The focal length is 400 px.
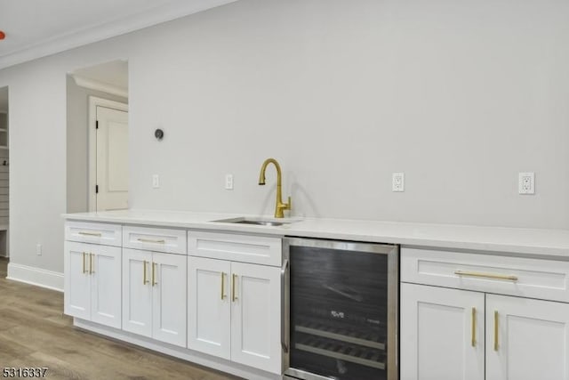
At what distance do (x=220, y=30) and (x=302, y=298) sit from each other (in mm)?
2104

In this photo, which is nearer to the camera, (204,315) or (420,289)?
(420,289)

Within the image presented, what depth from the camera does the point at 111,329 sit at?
9.42 feet

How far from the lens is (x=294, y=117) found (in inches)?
107

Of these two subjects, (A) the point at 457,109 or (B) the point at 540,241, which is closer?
(B) the point at 540,241

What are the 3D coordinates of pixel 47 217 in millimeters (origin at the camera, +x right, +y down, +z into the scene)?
(-2529, 294, 4297)

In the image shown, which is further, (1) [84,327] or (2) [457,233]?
(1) [84,327]

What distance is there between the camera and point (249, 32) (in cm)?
292

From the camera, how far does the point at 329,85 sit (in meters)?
2.61

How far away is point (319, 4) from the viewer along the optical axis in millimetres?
2639

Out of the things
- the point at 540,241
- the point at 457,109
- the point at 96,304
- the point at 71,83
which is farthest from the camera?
the point at 71,83

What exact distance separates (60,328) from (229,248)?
1768 millimetres

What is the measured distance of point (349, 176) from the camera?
101 inches

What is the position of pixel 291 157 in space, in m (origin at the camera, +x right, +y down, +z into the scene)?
(0.05, -0.22, 2.75)

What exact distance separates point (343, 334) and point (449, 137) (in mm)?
1227

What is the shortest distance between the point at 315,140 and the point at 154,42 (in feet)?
5.76

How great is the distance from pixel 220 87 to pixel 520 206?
215 centimetres

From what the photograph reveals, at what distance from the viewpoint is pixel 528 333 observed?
62.7 inches

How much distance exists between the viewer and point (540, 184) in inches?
81.7

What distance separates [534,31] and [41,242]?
4.75 meters

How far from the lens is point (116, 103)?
4754 millimetres

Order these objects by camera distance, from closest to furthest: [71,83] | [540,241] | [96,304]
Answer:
[540,241] < [96,304] < [71,83]

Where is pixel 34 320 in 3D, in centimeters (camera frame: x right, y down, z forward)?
(-203, 106, 326)
